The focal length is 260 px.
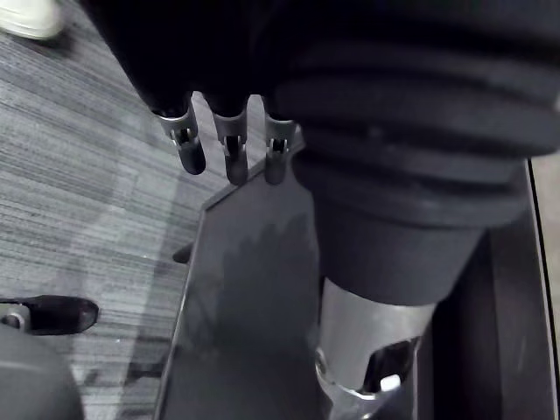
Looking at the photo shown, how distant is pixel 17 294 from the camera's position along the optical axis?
430 millimetres

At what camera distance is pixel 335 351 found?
8.8cm

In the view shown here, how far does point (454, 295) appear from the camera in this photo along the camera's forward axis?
90 millimetres

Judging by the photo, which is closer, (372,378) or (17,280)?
(372,378)

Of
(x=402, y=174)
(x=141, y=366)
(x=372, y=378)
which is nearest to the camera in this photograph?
(x=402, y=174)

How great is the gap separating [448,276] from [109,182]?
0.60 m

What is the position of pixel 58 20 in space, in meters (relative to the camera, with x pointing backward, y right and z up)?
(-0.496, -0.438, 0.381)

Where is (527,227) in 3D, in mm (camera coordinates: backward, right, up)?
(-79, 72, -3)

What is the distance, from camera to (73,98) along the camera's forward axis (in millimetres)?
500

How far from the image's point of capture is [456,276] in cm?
6.4

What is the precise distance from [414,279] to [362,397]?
57 mm

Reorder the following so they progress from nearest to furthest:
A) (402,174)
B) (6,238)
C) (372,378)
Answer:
(402,174)
(372,378)
(6,238)

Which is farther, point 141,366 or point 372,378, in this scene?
point 141,366

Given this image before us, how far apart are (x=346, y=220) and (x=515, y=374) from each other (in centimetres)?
6.5

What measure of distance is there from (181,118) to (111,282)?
1.625 ft

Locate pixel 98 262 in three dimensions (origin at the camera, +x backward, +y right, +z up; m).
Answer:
(-0.495, -0.352, -0.082)

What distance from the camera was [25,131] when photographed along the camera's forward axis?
45.5 cm

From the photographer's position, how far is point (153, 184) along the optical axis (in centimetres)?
56.6

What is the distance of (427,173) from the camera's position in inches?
2.06

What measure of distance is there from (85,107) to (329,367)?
641 mm

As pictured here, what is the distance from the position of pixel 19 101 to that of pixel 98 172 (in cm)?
16.5

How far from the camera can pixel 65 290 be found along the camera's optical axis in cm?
46.5

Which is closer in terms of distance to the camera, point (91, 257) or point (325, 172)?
point (325, 172)
